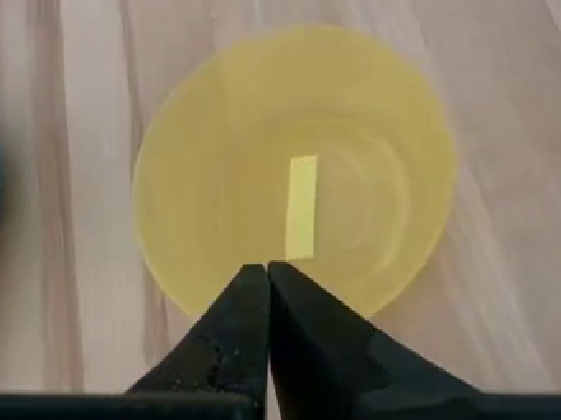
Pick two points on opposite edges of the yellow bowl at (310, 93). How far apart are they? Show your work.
Physical span ≈ 12.4 cm
Edges: (135, 169), (454, 172)
Apparent span = √((454 − 135)² + (172 − 169)²) = 319 px
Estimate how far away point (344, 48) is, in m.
0.217
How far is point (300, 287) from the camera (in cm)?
9.2
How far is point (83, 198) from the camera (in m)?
0.278
